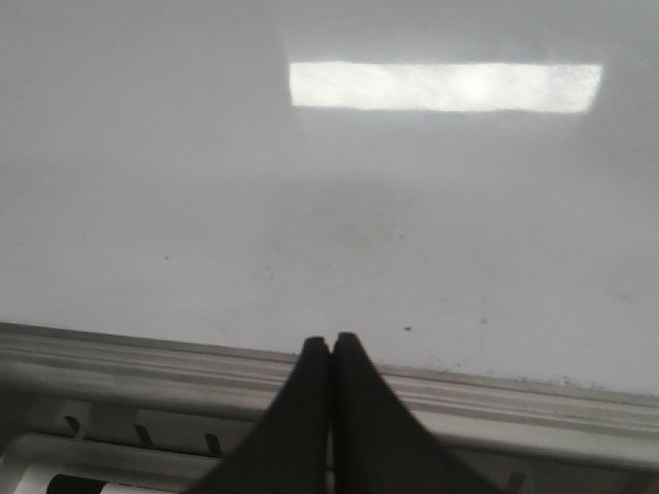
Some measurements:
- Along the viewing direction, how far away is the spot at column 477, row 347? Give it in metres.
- Approximately 0.177 m.
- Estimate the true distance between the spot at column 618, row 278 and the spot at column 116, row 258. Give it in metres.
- Approximately 0.186 m.
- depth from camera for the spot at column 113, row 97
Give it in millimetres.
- Approximately 210 mm.
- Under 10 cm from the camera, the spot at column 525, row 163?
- Nope.
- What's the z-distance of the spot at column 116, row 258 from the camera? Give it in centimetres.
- Approximately 18.7 cm.
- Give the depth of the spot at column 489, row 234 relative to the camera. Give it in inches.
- Approximately 7.7 in.
